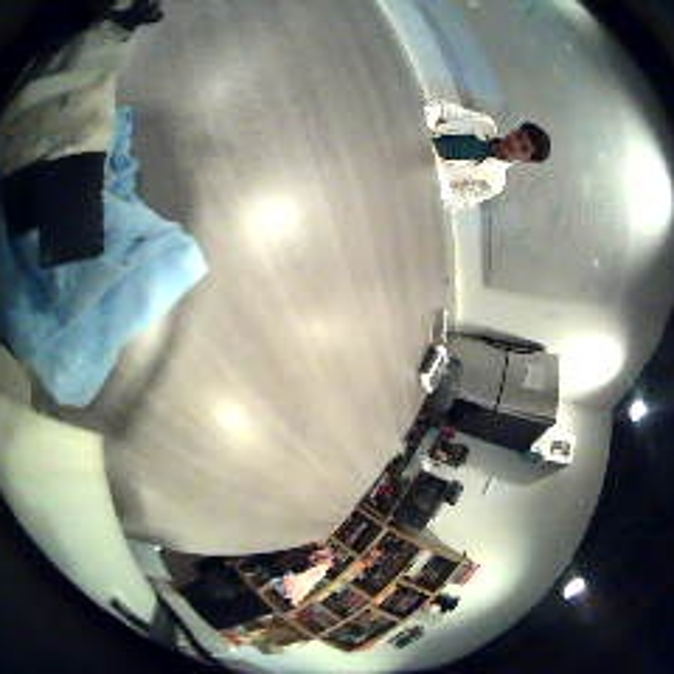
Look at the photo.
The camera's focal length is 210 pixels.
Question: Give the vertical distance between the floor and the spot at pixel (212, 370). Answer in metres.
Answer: It's 0.000 m up.

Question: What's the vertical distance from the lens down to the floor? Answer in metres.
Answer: The camera is at 0.227 m.

